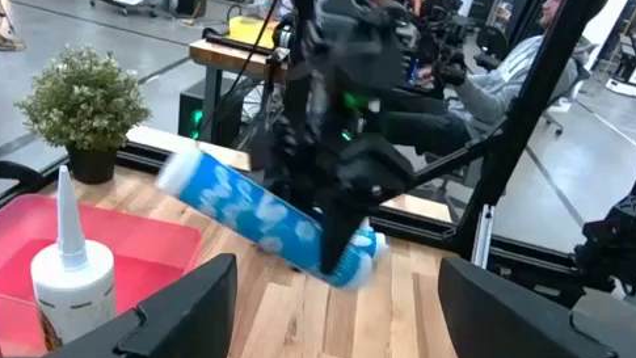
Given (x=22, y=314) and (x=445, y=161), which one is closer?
(x=22, y=314)

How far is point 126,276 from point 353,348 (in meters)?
0.321

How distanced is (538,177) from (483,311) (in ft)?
12.248

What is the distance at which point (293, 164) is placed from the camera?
1.373 ft

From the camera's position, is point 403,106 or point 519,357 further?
point 403,106

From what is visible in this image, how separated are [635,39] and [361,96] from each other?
6017 mm

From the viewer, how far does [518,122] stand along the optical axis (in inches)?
25.99

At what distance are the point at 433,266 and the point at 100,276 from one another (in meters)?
0.582

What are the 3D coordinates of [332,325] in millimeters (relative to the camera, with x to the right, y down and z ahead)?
(20, 200, 568)

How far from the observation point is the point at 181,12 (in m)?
5.471

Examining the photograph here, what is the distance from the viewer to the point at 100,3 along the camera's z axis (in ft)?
16.884

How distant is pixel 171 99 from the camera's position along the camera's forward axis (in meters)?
3.229

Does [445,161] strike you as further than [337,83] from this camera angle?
Yes

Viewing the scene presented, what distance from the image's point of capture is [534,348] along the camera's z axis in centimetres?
6.9

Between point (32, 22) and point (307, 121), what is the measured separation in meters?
4.927

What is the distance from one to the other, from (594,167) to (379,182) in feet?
14.012

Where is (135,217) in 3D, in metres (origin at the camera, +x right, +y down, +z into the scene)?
(-0.252, 0.053, 0.578)

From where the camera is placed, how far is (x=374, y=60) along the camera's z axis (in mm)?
381

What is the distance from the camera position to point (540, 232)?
2.633m

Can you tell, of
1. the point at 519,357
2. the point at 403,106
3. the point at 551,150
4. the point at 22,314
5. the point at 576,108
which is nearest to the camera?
the point at 519,357

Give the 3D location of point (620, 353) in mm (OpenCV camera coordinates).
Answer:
(44, 25, 60)

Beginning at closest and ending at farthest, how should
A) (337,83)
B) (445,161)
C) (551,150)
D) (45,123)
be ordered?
(337,83), (45,123), (445,161), (551,150)

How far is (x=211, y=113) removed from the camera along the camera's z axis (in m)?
1.977
